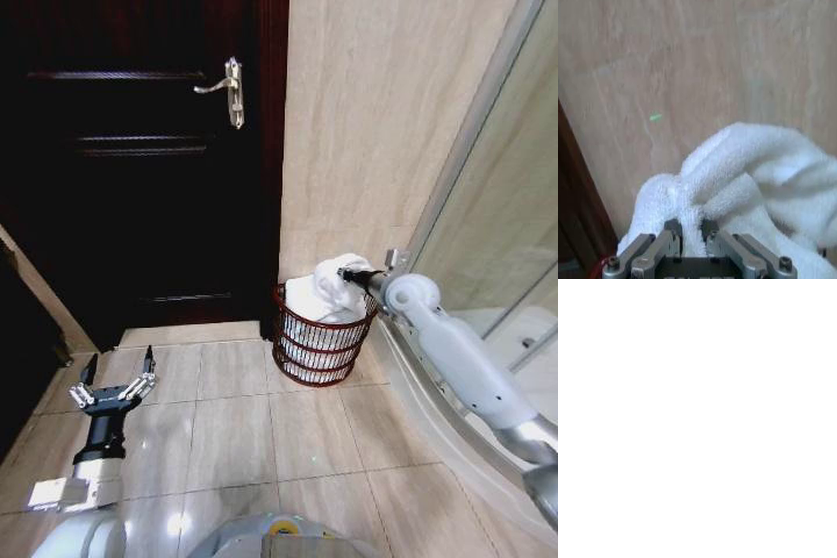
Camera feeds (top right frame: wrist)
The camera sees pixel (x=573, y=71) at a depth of 32.2 cm.
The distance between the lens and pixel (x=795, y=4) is 29.9 cm.
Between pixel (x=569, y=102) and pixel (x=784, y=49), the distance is 28.7 cm.
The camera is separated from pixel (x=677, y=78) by 32.9 cm.
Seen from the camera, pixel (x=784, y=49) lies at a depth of 31.9 cm.
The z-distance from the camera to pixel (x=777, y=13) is 30.2 cm.
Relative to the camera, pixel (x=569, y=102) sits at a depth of 34.0 cm.
